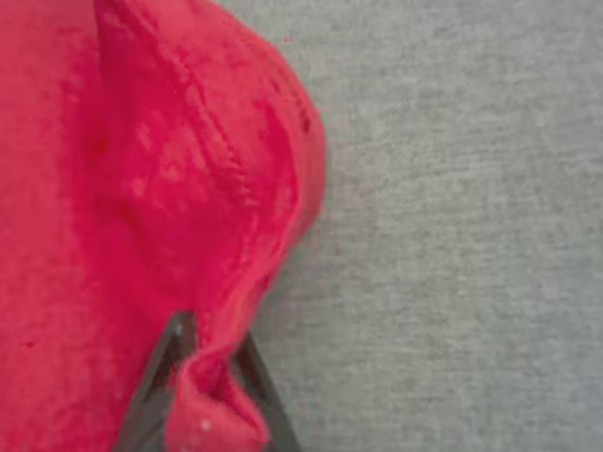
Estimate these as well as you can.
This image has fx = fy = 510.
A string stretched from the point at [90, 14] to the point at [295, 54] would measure 4.9 centimetres.
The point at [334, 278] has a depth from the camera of 10.2 centimetres.
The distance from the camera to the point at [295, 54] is 13.0 centimetres.
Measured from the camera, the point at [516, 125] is 11.6 centimetres away.
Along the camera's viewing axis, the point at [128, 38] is 10.5 centimetres out.
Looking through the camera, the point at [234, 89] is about 9.8 centimetres away.
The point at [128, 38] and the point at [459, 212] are 7.4 centimetres apart.
